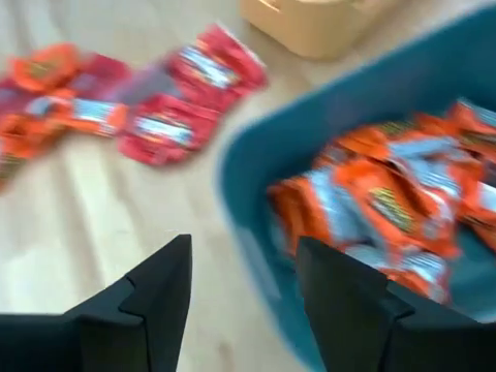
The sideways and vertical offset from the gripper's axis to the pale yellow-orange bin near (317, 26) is 0.065m right and 0.081m up.
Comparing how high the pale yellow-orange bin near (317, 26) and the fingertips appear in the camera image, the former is higher.
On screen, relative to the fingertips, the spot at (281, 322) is lower.
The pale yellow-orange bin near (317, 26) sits 0.203m from the gripper's fingertips.
